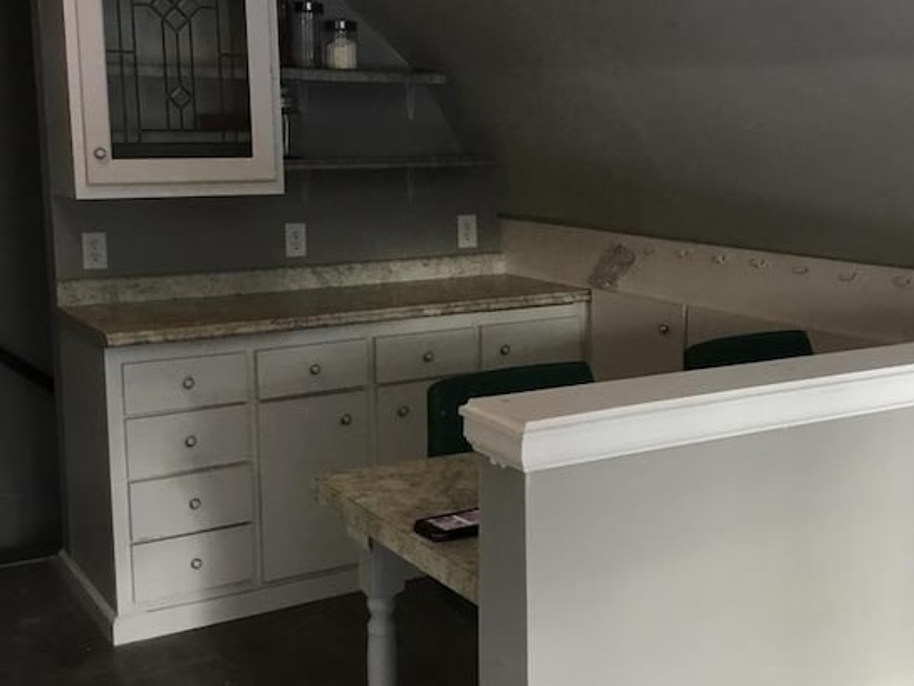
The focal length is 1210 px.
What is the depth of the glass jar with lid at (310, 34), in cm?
373.6
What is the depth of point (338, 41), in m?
3.768
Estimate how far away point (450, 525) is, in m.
1.760
